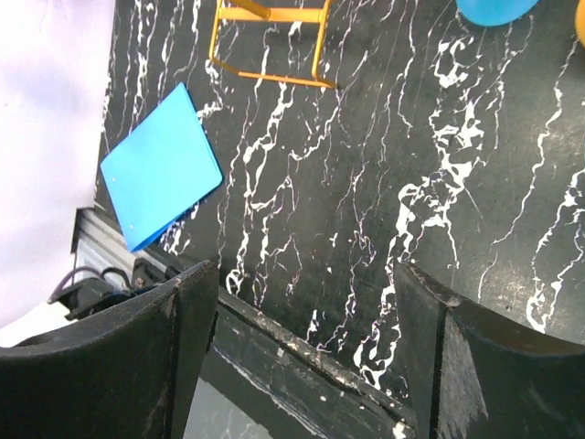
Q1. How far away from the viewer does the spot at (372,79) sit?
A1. 15.5 inches.

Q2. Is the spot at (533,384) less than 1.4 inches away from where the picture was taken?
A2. No.

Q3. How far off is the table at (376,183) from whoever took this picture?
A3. 15.6 inches.

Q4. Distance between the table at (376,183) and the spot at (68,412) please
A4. 14.1 inches.

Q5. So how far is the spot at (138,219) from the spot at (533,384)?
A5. 25.2 inches.

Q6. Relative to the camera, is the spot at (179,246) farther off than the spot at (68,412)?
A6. Yes.

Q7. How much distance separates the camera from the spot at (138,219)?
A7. 24.9 inches.

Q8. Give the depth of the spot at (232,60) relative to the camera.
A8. 20.1 inches.

